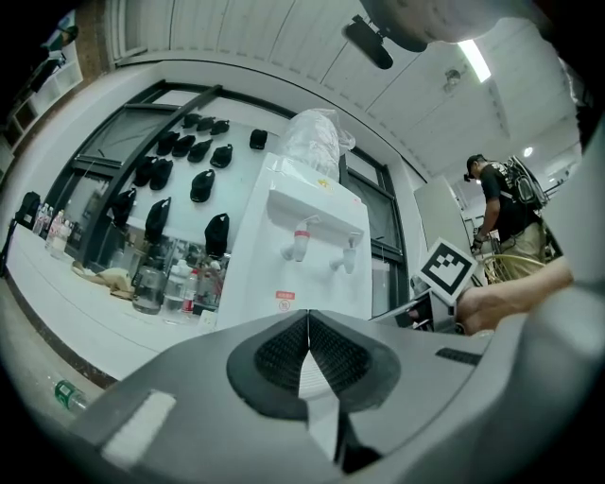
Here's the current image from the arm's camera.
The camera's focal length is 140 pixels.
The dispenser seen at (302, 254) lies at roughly 21.3cm from the camera.
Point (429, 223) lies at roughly 121.5cm from the camera.
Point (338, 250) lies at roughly 31.7cm from the camera.
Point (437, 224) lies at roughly 113.4cm from the camera.
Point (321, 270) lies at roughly 27.8cm from the camera.
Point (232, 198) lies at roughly 87.9cm from the camera.
